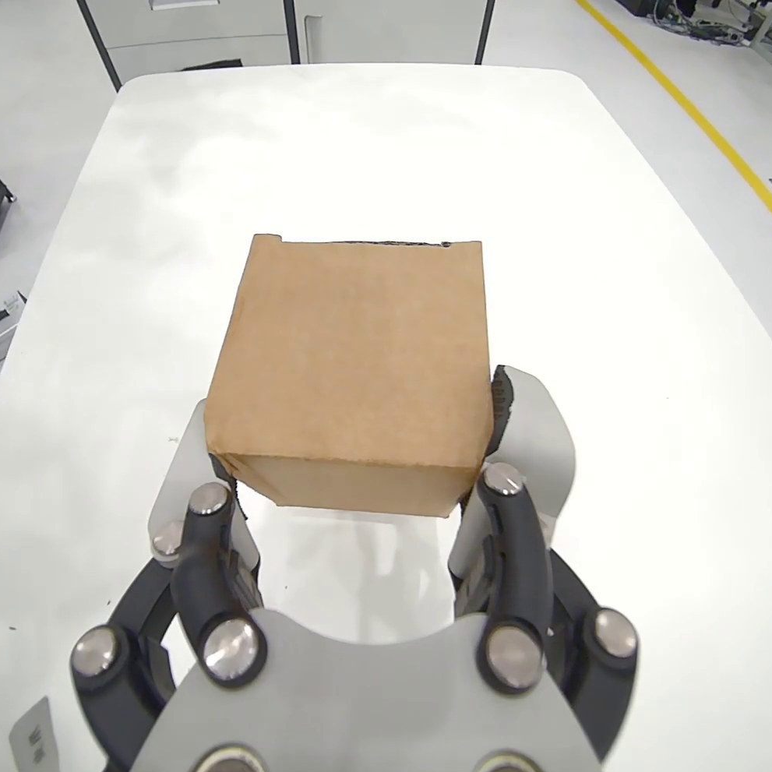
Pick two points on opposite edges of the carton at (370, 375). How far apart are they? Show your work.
Physical size ≈ 7.8 cm
Opposite edges: (215, 370), (489, 380)
Size in the image = √((489 - 215)² + (380 - 370)²) = 274 px
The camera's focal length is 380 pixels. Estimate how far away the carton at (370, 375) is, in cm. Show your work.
Depth = focal length · physical size / size in the image = 380 · 7.8 / 274 = 10.8 cm
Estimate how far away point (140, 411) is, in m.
0.245
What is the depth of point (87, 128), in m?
1.588
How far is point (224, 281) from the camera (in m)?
0.294
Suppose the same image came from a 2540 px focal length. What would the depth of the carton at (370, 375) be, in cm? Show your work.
Depth = focal length · physical size / size in the image = 2540 · 7.8 / 274 = 72.3 cm
